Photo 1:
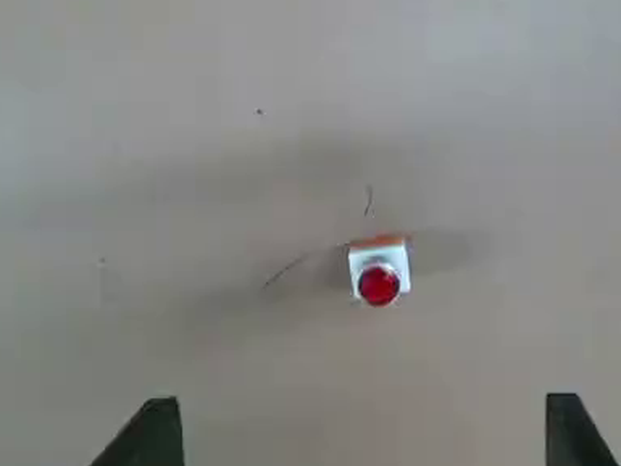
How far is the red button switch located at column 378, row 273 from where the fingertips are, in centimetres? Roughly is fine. 22 centimetres.
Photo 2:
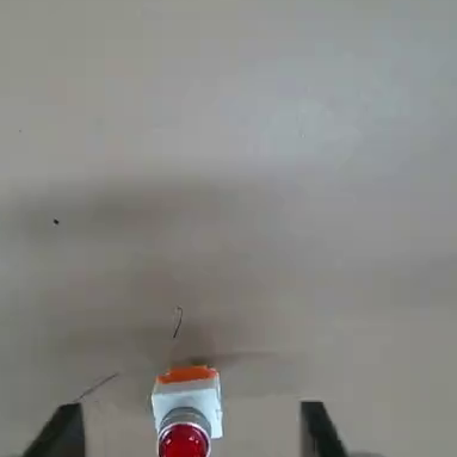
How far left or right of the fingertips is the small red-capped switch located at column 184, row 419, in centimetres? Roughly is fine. 1 centimetre to the left.
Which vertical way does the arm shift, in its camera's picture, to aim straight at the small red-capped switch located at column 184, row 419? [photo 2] Down.
